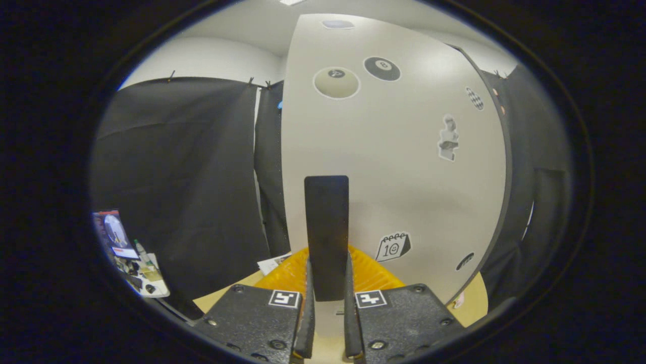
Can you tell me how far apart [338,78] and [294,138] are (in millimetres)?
91

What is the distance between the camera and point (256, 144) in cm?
119.2

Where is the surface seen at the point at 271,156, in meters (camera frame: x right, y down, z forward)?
(-0.417, -0.274, 1.158)

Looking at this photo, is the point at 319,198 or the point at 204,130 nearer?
the point at 319,198

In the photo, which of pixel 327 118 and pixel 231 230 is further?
pixel 231 230

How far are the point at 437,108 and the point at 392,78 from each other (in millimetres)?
63

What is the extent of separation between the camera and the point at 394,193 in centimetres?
14.9

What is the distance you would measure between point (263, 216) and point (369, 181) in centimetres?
128.0

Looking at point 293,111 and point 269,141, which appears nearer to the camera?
point 293,111

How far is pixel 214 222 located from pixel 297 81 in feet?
3.887

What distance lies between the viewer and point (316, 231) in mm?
120

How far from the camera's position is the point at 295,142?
146 mm

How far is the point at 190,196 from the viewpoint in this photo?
81.9 centimetres

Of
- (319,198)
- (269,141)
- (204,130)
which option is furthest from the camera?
(269,141)

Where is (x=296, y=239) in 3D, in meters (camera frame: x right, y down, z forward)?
(-0.031, 0.057, 0.153)

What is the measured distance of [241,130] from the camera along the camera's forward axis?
41.60 inches

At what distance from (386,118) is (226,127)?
48.53 inches

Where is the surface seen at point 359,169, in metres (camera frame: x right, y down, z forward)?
(0.029, -0.020, 0.148)

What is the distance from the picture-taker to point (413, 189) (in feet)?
0.486

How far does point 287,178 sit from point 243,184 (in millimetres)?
1122

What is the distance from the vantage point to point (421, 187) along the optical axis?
5.81 inches

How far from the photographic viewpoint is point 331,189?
11.6 centimetres

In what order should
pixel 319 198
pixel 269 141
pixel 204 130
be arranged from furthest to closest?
pixel 269 141, pixel 204 130, pixel 319 198
